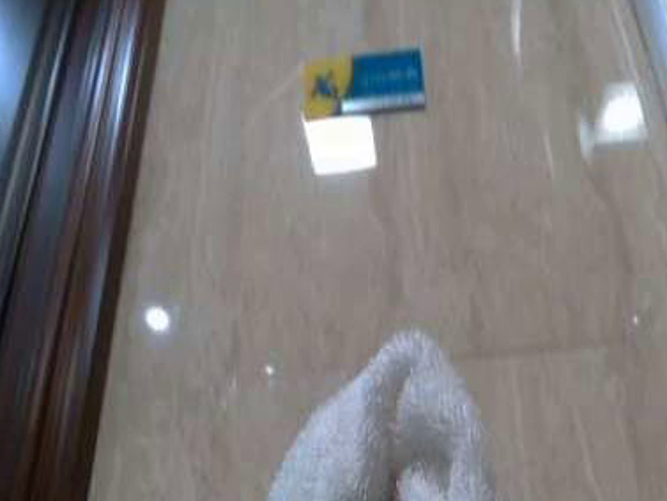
Q: Depth to pixel x=98, y=236, please.
A: Roughly 53.6 cm
Q: Find which of pixel x=644, y=200 and pixel x=218, y=78 lies farther from the camera.
A: Pixel x=218, y=78
Q: Identify the one closer to the camera: pixel x=89, y=427 or pixel x=455, y=22.
A: Pixel x=89, y=427
Q: How far is pixel x=43, y=448 from me, looking through this camera?
A: Roughly 45.4 cm
Q: Compute the depth of pixel x=213, y=480 in camera coordinates.
A: Roughly 43.2 cm
Q: distance pixel x=213, y=480 and pixel x=98, y=236
A: Roughly 20.5 cm
